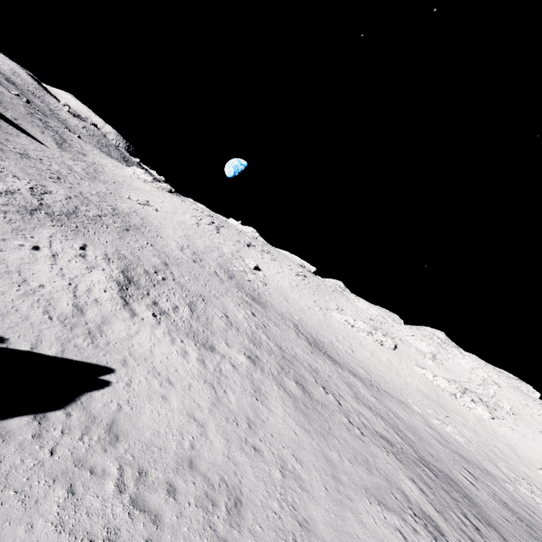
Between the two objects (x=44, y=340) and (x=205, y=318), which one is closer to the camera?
(x=44, y=340)

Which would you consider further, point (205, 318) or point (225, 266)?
point (225, 266)

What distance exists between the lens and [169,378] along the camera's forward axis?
1237cm

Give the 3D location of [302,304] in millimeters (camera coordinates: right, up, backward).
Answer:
(5610, -5910, -47875)

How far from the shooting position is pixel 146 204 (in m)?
47.0

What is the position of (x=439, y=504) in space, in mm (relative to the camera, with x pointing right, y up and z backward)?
(8782, -12127, -14086)

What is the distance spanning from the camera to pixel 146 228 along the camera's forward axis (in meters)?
35.2

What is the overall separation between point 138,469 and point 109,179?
175 feet

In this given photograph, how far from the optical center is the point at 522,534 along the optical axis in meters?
17.3

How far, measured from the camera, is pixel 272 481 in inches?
382

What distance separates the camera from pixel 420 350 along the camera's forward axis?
177 ft

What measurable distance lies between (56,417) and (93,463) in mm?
1908

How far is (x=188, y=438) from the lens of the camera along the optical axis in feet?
31.7

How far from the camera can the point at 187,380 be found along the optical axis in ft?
42.5

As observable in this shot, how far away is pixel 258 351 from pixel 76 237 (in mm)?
15938

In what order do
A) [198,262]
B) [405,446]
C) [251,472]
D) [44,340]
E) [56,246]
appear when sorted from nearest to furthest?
[251,472] < [44,340] < [56,246] < [405,446] < [198,262]

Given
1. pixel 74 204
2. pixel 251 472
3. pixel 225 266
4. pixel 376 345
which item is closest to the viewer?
pixel 251 472

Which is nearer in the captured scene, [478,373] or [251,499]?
[251,499]

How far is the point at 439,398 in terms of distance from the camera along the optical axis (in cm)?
3956

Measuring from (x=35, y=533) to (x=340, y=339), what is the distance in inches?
1652

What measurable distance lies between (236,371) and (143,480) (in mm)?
8810

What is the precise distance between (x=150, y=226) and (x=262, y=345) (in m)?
25.6

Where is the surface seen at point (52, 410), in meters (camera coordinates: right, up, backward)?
(-6.42, -4.08, -7.94)
